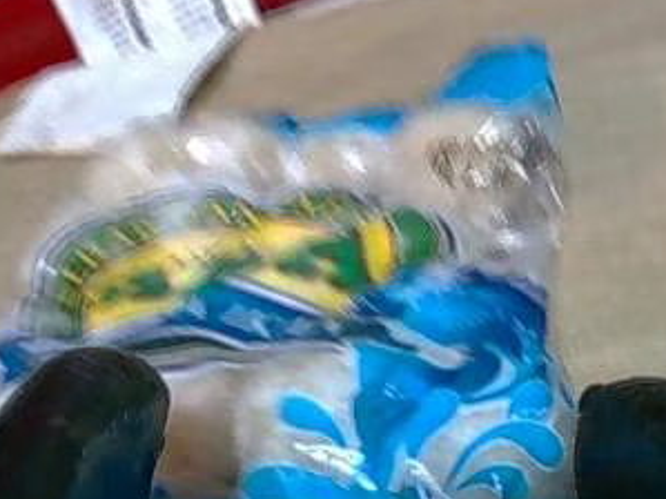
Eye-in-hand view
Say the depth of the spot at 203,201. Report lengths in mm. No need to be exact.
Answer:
161 millimeters
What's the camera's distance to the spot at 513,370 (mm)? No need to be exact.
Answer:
109 millimeters
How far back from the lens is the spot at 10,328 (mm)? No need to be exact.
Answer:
151 millimeters
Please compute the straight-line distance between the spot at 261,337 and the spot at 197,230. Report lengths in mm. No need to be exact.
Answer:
35 millimeters
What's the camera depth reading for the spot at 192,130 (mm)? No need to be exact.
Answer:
176 millimeters
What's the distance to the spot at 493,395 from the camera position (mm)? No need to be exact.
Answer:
106 millimeters
